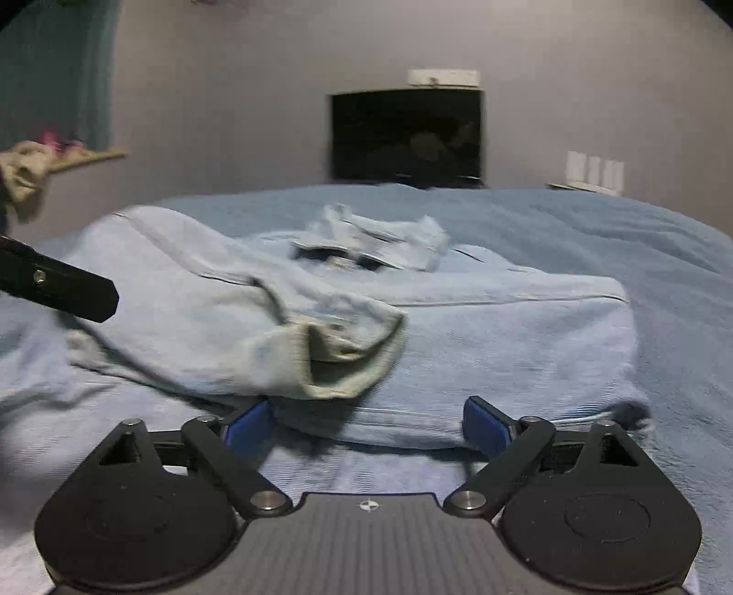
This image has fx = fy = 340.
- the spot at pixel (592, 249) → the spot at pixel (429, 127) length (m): 1.27
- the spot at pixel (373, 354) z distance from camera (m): 0.15
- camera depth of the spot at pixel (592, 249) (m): 0.37
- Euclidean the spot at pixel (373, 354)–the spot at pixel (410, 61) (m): 1.81
